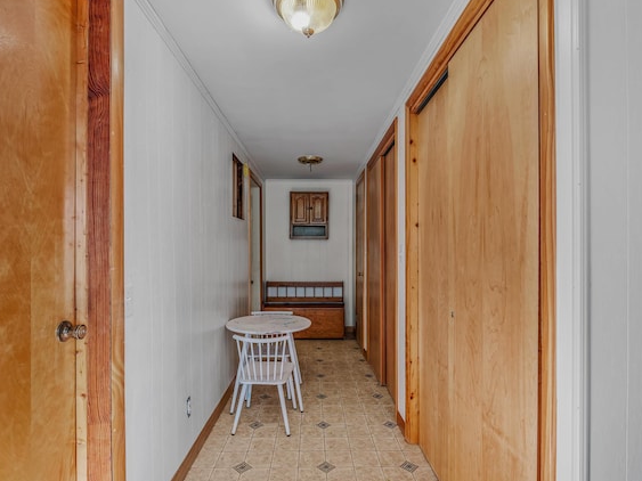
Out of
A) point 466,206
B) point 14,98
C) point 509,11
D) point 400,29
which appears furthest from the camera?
point 400,29

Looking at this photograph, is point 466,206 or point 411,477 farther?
point 411,477

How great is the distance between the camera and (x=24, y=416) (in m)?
0.99

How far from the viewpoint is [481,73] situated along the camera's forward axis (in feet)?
4.55

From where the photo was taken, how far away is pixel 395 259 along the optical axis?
2.81 m

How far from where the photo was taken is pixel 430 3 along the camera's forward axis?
1590 mm

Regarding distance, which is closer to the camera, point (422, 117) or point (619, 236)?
point (619, 236)

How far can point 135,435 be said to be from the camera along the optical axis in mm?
1400

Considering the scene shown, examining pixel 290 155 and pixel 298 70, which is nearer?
pixel 298 70

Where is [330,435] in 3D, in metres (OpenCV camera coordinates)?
(0.06, 1.39, 2.40)

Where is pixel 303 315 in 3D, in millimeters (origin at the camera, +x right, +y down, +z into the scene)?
(-261, 1114, 5068)

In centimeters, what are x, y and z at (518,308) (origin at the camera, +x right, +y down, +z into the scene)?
(64, 22, 114)

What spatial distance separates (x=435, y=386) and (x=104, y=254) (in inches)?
72.5

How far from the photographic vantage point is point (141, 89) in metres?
1.54

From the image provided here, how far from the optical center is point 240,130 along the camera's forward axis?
3232 mm

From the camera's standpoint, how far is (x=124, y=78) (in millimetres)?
1393

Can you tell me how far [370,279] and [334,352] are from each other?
116 centimetres

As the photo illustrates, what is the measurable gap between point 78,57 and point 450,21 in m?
1.59

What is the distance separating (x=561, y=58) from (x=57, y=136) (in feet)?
5.15

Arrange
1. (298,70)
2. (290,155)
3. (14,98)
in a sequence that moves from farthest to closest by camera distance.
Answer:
(290,155)
(298,70)
(14,98)

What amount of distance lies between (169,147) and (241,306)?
2.14 metres

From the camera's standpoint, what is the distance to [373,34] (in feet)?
5.95

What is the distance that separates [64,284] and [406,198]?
1973mm
